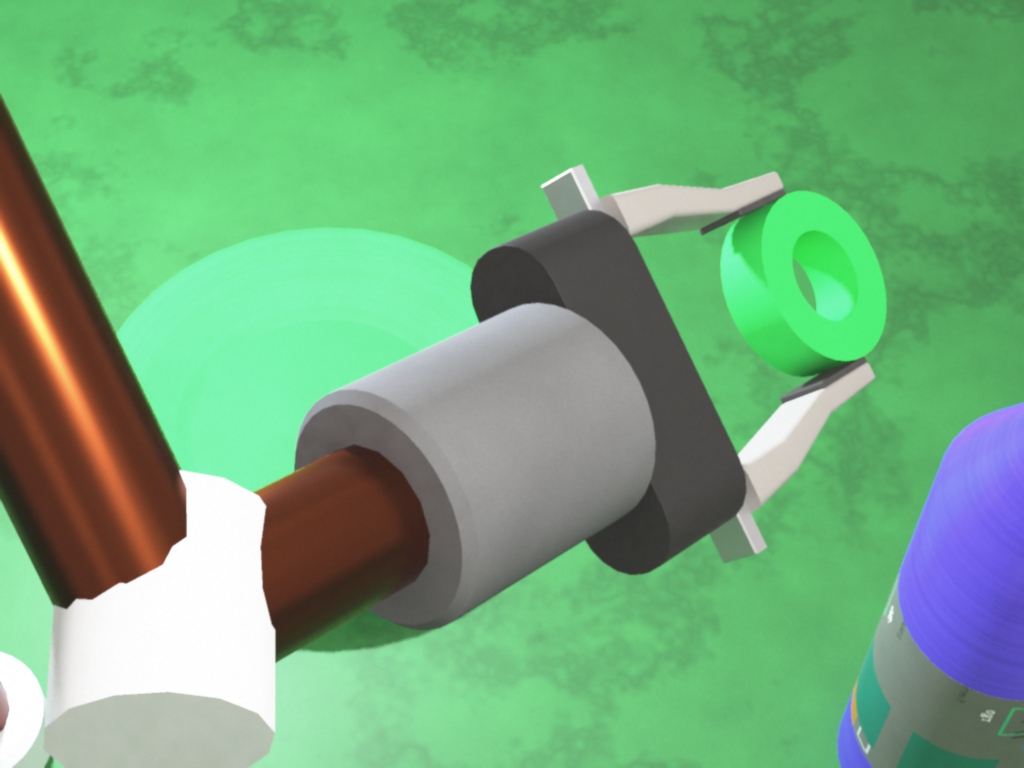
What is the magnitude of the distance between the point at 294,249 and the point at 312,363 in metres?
0.07

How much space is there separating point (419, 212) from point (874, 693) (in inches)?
16.22

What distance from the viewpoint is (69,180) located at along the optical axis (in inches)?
41.74

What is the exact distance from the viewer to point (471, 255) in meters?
1.03

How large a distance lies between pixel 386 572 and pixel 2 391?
0.352 feet

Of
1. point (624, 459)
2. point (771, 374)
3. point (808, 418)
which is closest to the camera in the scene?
point (624, 459)

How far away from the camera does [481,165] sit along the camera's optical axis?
3.512ft

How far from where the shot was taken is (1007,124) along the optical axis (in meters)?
1.09

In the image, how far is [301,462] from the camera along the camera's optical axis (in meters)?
0.49

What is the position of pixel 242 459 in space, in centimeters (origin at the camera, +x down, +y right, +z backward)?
(4.0, -14.1, -94.7)

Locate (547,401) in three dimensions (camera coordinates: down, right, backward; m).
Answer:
(0.005, 0.009, -0.477)

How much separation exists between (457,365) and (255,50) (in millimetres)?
693

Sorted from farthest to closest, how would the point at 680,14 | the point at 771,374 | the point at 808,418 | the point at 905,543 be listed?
1. the point at 680,14
2. the point at 771,374
3. the point at 905,543
4. the point at 808,418

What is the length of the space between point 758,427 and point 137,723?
60.7cm

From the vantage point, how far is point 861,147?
42.61 inches

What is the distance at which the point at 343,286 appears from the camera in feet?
3.30

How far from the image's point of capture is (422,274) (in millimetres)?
1002

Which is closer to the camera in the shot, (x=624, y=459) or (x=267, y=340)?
(x=624, y=459)

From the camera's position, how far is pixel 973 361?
99.3 cm

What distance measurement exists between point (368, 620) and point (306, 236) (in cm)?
23.4

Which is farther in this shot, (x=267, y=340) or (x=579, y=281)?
(x=267, y=340)

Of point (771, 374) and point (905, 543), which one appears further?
point (771, 374)

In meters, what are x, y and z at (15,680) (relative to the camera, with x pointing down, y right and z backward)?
(0.138, -0.231, -0.840)
